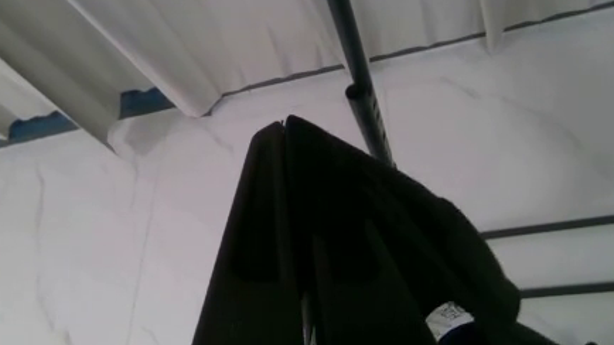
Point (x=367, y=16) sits 130 cm from the camera.
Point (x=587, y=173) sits 117 cm from the camera.
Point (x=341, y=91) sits 147 cm from the camera.
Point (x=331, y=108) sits 146 cm from the camera.
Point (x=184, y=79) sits 135 cm from the camera.
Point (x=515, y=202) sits 118 cm from the camera.
